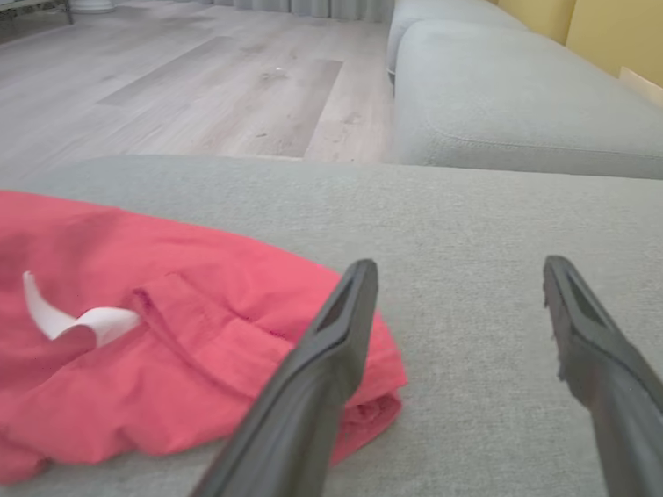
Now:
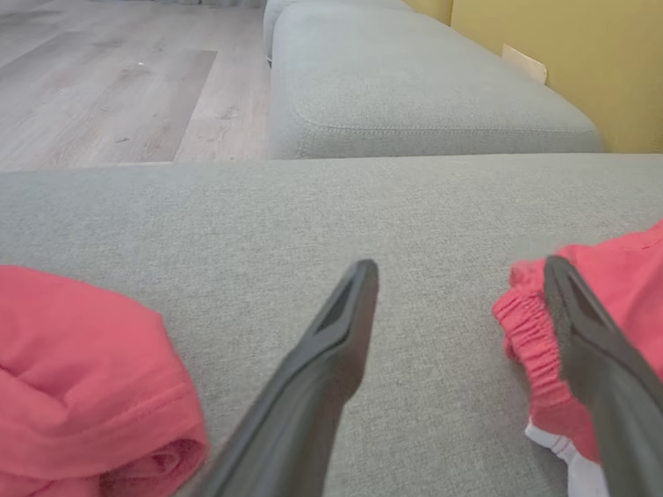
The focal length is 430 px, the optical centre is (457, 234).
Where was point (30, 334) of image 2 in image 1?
[261, 290]
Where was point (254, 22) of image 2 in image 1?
[376, 36]
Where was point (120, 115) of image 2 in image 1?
[260, 113]
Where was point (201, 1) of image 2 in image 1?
[330, 14]
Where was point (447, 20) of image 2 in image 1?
[562, 40]
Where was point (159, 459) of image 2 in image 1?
[362, 409]
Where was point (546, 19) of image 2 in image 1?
out of view
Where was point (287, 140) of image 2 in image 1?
[417, 147]
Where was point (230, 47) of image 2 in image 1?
[353, 58]
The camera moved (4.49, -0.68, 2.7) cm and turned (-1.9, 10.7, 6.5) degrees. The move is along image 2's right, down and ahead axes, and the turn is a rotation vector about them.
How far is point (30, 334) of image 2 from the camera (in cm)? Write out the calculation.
Same point in image 1: (261, 290)
Lens distortion: too large to triangulate
Depth by eye ~ 17.8 cm
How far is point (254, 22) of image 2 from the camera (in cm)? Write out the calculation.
Same point in image 1: (376, 36)
Lens distortion: small
With the camera's turn undone = (376, 36) rotated by (1.9, -10.7, -6.5) degrees = (262, 22)
Parallax in x = 262 - 254 = 8 px, too small to triangulate
Depth by eye ~ 270.8 cm
